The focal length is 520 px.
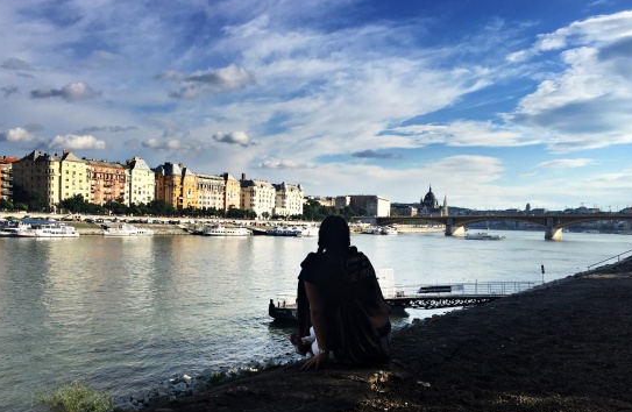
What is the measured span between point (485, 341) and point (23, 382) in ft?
35.0

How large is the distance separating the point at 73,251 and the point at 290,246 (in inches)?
1259

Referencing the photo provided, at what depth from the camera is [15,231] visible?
67888mm

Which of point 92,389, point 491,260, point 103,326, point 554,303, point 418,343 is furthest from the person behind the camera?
point 491,260

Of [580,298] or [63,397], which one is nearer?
[63,397]

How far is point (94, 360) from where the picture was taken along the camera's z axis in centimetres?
1444

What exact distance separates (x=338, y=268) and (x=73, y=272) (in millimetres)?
32043

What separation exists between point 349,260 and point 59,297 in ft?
73.6

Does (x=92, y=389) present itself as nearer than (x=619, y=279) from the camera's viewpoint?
Yes

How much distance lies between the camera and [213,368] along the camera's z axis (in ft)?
43.2

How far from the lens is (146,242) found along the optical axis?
2698 inches

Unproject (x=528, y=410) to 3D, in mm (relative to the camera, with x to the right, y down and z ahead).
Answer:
(2135, 2050, 5195)

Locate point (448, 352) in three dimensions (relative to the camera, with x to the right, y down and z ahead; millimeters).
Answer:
(2025, 2232, 7935)

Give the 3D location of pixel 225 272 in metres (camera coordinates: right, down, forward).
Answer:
(-6.29, 4.65, 36.33)

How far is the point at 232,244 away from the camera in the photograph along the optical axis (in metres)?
71.6

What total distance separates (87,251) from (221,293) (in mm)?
28169

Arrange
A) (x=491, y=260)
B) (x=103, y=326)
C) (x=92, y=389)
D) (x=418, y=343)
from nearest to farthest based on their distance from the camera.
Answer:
(x=418, y=343)
(x=92, y=389)
(x=103, y=326)
(x=491, y=260)

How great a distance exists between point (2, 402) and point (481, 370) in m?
10.1

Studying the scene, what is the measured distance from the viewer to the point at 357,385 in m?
5.43

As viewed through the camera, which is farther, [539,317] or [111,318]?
[111,318]

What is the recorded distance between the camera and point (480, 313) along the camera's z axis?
12980mm

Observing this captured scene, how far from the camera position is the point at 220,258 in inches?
1885

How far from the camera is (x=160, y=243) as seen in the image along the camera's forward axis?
6725 cm
